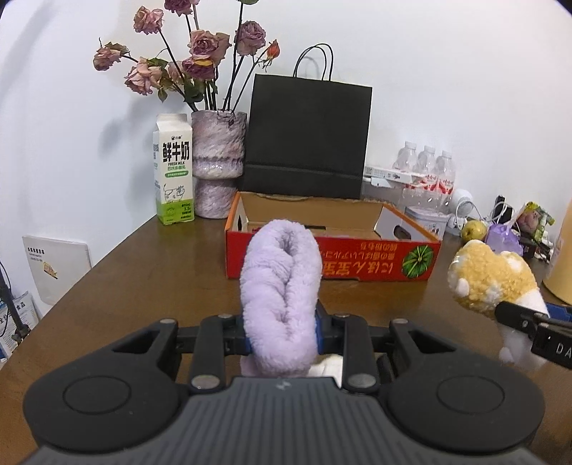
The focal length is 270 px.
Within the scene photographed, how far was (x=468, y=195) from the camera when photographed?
0.62 meters

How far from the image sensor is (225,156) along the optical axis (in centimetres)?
52.8

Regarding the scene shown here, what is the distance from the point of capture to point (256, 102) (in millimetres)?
501

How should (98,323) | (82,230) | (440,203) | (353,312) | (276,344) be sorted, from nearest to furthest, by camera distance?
(276,344), (98,323), (353,312), (440,203), (82,230)

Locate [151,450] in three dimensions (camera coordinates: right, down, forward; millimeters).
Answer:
(-25, 40, 34)

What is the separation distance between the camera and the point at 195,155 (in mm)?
525

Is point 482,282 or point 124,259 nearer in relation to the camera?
point 482,282

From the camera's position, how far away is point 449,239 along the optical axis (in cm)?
60.9

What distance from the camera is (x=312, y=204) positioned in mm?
562

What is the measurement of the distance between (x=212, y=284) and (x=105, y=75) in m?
0.71

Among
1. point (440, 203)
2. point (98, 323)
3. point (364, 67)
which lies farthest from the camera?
point (440, 203)

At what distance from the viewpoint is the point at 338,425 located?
4.5 cm

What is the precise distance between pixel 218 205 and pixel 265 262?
0.48 metres

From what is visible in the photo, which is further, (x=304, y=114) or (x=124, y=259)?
(x=304, y=114)

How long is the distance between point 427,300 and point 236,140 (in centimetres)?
47.0

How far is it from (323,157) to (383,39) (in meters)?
0.40

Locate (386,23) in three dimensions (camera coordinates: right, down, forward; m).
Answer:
(0.274, -0.579, 0.502)

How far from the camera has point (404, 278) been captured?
0.39 metres

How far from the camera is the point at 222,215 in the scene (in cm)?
59.0

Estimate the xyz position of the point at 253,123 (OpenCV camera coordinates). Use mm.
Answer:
(-64, -239, 516)

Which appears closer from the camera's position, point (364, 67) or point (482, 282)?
point (482, 282)

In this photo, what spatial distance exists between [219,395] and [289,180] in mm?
528

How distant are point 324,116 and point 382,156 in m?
0.23
